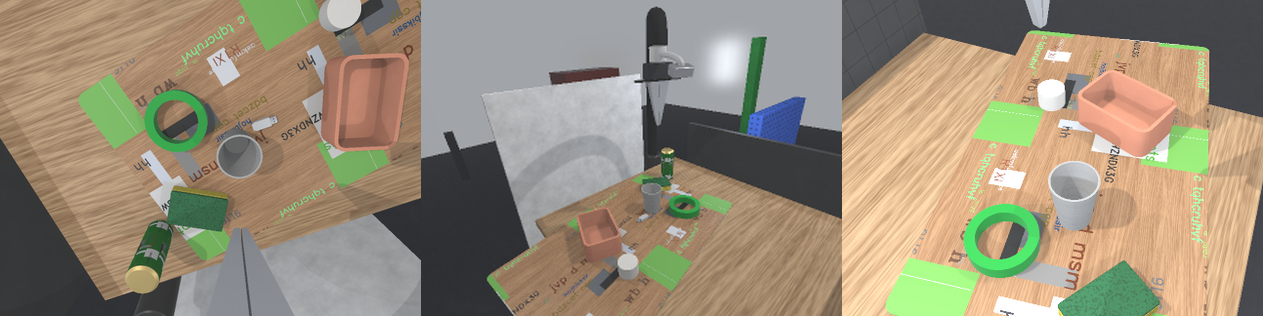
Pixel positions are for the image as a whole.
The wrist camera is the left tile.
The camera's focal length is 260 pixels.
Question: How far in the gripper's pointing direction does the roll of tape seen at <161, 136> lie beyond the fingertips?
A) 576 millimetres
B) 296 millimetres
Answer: B

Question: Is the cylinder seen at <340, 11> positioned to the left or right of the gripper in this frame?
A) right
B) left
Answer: A

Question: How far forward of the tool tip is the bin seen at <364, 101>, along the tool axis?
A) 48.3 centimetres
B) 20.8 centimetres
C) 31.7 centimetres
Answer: C

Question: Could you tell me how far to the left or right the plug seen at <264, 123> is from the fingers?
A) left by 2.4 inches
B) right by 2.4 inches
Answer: B

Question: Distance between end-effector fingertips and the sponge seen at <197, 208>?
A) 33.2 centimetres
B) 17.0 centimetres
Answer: A

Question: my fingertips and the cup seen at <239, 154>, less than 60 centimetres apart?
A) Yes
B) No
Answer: A

